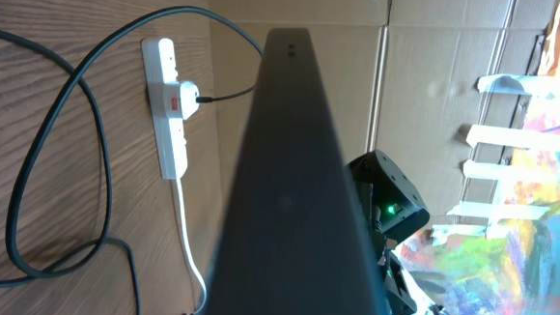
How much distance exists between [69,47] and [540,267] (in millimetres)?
1434

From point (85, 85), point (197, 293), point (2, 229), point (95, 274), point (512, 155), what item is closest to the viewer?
point (2, 229)

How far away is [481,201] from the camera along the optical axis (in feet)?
3.199

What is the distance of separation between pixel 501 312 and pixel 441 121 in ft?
2.721

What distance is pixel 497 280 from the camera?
1089mm

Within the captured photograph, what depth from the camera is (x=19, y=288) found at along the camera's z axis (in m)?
0.231

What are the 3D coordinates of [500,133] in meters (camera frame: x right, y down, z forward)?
(0.647, -0.069, 0.891)

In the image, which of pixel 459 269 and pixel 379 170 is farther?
pixel 459 269

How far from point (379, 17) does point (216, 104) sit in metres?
0.478

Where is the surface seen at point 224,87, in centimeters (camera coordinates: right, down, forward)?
(-14.8, -18.8, 85.2)

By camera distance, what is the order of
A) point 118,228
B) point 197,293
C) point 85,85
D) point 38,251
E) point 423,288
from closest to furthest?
point 38,251, point 85,85, point 118,228, point 197,293, point 423,288

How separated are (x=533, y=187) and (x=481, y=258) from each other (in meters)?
0.294

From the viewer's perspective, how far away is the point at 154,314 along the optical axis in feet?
1.518

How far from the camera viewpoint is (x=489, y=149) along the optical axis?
2.982ft

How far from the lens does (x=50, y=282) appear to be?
26.1 cm

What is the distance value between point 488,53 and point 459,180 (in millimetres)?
373

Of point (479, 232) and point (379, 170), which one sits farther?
point (479, 232)

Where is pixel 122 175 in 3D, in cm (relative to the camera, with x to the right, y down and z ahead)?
(-18.5, 2.1, 37.3)

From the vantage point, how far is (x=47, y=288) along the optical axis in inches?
10.14

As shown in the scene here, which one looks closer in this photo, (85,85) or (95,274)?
(85,85)

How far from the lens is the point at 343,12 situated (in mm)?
780

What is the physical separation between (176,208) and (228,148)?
36.7 centimetres

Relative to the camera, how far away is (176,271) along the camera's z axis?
1.816ft
